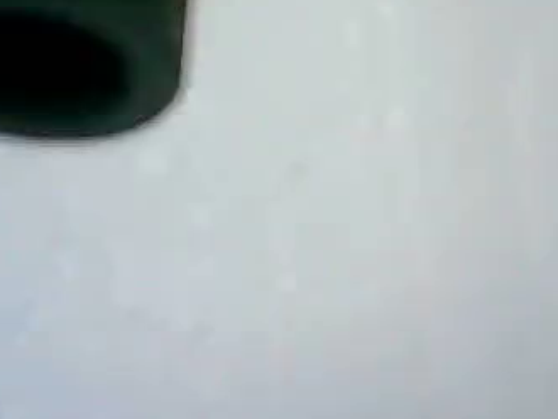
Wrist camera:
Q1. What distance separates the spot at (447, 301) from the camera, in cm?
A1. 24.9 centimeters or so.

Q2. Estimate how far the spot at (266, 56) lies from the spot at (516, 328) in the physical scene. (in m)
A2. 0.120 meters

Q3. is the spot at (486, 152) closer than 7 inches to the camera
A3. No.

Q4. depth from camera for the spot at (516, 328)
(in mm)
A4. Close to 249 millimeters.

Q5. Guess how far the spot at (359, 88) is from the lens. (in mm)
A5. The camera is 233 millimeters from the spot at (359, 88).

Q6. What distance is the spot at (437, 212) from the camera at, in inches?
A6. The depth is 9.5 inches.

